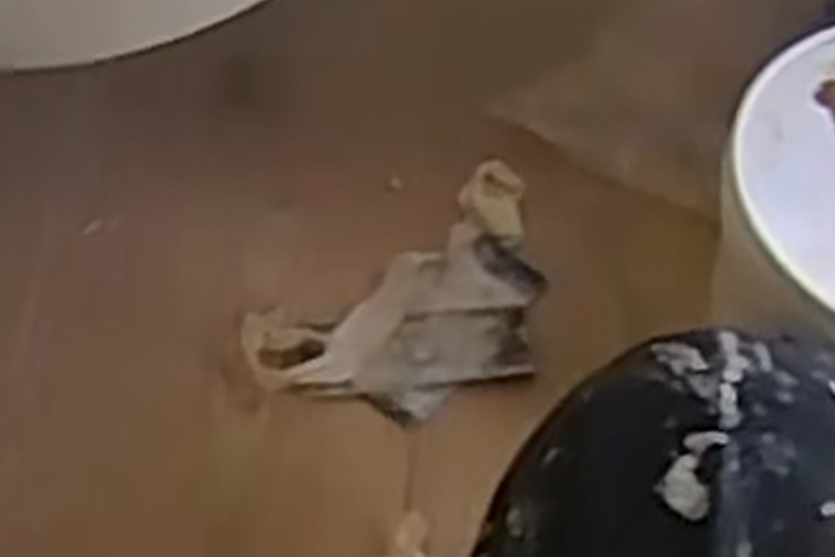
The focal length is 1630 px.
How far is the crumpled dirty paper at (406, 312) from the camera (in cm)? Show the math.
Opposite edges: (249, 367), (525, 186)
Real size ≈ 17.1 cm
Size in pixels = sqrt((525 - 249)^2 + (367 - 186)^2) = 330 px
Depth = focal length * real size / size in pixels = 1630 * 17.1 / 330 = 84.5 cm
